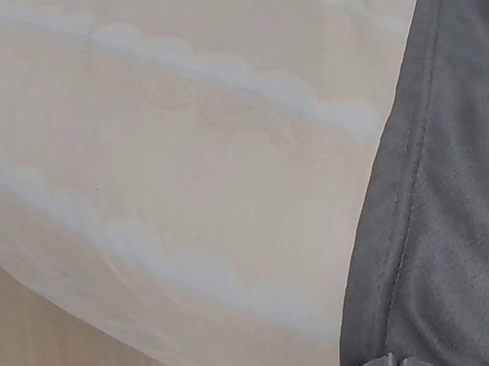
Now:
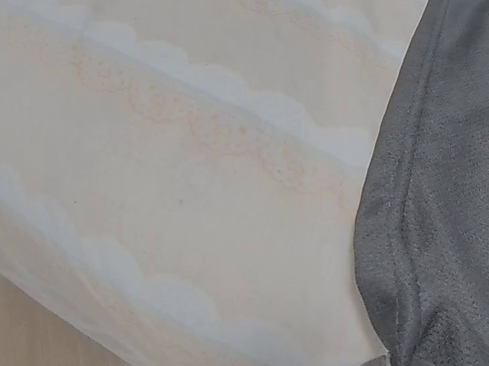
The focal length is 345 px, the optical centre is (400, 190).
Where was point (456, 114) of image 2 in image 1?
[455, 79]
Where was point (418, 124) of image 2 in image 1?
[418, 90]
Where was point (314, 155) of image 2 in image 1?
[320, 125]
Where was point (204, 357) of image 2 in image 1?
[229, 325]
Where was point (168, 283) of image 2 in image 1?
[191, 255]
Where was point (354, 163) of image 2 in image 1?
[359, 130]
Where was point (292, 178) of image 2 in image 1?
[300, 147]
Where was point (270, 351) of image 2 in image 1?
[292, 311]
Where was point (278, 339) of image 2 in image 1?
[298, 299]
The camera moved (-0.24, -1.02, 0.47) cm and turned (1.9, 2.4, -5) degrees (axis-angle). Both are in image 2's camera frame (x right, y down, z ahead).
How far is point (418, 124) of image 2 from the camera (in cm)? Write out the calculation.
In image 1: (418, 90)
Lens distortion: small
With the camera's turn undone = (418, 90) rotated by (-1.9, -2.4, 5) degrees = (412, 104)
Shift in y = 104 - 124 = -20 px
Pixels from centre = 104 - 190 = -86 px
Depth = (focal length · move down - pixels from centre · move ahead) / shift = (345 · (-1.02) - (-86) · 0.47) / (-20) = (-351.9 - (-40.42)) / (-20) = -311.48 / (-20) = 15.6 cm
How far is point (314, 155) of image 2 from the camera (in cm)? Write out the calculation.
In image 1: (320, 125)
Lens distortion: small
With the camera's turn undone = (320, 125) rotated by (-1.9, -2.4, 5) degrees = (311, 129)
Shift in y = 129 - 155 = -26 px
Pixels from centre = 129 - 190 = -61 px
Depth = (focal length · move down - pixels from centre · move ahead) / shift = (345 · (-1.02) - (-61) · 0.47) / (-26) = (-351.9 - (-28.67)) / (-26) = -323.23 / (-26) = 12.4 cm
